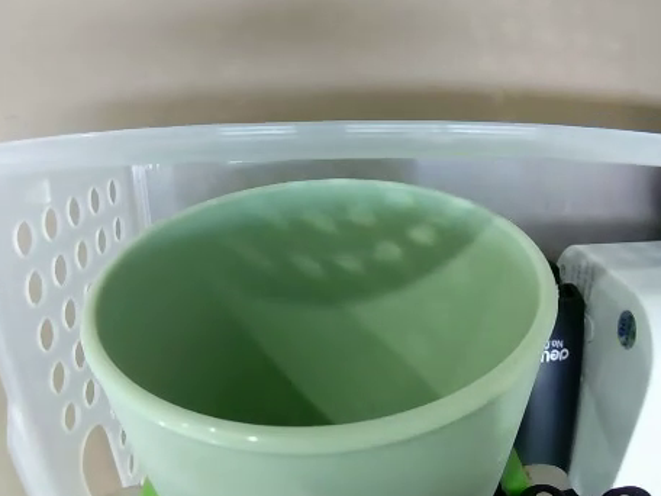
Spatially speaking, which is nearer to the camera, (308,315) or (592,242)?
(308,315)

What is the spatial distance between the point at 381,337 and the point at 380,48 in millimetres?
88

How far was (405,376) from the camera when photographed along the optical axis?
0.130 meters

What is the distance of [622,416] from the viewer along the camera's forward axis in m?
0.122

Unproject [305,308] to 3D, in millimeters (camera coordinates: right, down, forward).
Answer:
(-6, 15, 128)

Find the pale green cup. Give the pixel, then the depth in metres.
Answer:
[318,393], 0.139 metres

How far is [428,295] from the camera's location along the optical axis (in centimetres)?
11.9

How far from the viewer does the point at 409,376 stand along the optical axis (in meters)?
0.129

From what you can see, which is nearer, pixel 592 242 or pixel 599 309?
pixel 599 309

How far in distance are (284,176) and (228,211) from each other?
0.180 feet

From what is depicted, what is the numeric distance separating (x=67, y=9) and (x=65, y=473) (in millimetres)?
144

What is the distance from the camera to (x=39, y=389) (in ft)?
0.361

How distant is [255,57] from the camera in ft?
0.508

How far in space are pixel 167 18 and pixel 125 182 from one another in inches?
2.12

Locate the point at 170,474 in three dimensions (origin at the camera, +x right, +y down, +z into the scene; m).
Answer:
(-0.024, 0.035, 0.073)

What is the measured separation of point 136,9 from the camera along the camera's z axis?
0.148 m

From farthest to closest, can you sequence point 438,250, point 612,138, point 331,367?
point 331,367
point 438,250
point 612,138

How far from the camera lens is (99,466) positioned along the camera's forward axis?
0.658 feet
